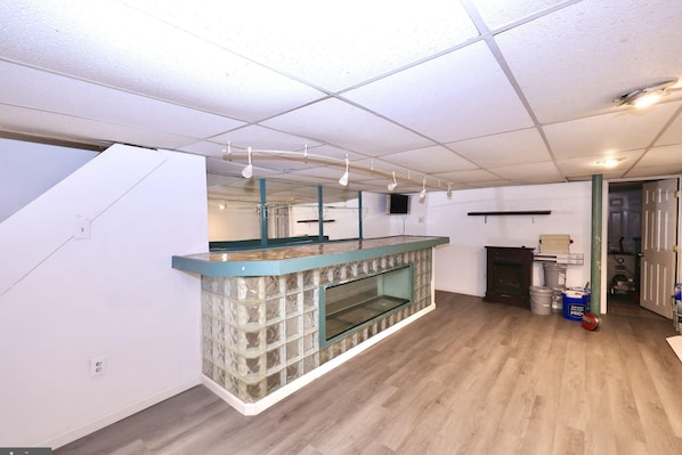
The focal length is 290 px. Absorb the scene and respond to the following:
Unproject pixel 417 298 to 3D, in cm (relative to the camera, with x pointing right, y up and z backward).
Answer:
(119, -110, -451)

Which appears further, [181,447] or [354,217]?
[354,217]

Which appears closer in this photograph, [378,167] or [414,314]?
[378,167]

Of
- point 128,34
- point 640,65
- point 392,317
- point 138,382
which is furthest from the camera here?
point 392,317

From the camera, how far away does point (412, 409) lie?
2310 mm

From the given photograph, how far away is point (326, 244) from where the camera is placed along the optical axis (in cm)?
391

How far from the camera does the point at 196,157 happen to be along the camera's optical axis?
2665 millimetres

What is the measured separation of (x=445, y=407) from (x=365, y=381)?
0.72m

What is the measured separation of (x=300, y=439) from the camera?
2.00 m

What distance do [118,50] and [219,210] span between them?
2572mm

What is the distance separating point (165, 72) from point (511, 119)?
1848 millimetres

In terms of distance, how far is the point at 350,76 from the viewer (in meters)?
1.24

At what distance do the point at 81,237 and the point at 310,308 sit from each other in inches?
72.9

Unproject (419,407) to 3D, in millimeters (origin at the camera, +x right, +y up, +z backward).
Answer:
(630, -1458, -2336)

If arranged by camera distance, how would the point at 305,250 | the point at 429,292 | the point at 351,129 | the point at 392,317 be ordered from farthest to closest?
the point at 429,292 → the point at 392,317 → the point at 305,250 → the point at 351,129

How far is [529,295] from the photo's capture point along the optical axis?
186 inches

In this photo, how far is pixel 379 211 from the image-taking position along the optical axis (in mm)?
6033

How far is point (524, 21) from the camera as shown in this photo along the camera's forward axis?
911 millimetres

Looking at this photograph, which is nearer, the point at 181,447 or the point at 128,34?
the point at 128,34

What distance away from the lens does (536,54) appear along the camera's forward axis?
42.9 inches

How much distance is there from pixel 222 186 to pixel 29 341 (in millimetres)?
2206

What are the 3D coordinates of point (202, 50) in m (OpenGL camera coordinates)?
(-0.50, 0.63, -1.04)

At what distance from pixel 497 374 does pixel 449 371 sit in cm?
44
